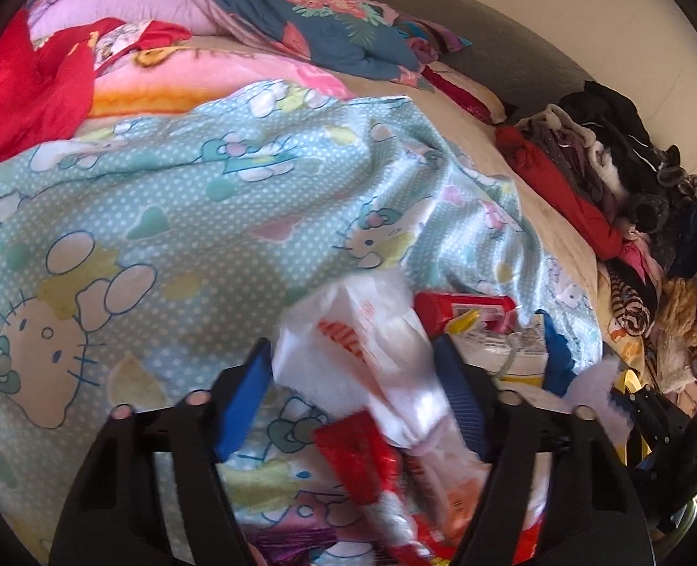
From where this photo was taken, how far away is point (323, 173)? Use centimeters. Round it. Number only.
23
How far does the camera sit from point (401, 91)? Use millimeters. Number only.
627
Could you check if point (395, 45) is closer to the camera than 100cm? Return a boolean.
True
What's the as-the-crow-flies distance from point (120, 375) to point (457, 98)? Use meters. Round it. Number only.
1.27
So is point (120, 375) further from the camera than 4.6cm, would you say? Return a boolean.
True
